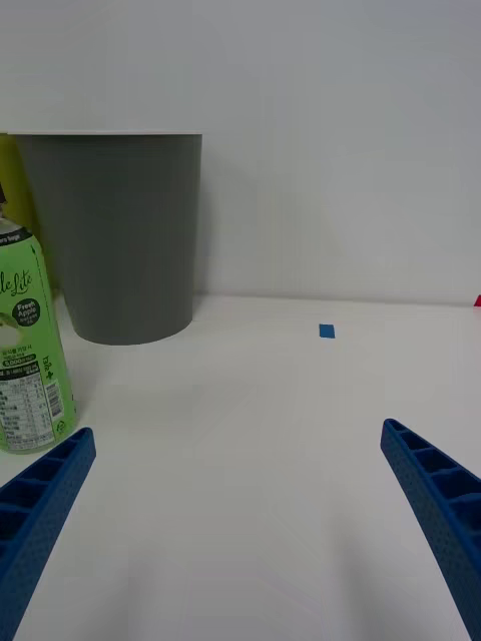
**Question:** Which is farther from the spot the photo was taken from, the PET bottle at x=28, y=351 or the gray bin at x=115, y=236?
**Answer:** The gray bin

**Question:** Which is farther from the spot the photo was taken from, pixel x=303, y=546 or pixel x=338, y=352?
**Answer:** Pixel x=338, y=352

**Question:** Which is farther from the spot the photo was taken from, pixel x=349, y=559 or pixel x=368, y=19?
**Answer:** Pixel x=368, y=19

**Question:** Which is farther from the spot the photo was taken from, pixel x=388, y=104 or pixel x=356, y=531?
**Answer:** Pixel x=388, y=104

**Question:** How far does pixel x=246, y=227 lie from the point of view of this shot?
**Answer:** 563 millimetres

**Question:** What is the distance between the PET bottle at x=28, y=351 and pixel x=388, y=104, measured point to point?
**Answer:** 481 millimetres

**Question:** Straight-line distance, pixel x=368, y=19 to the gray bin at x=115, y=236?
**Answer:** 374 millimetres

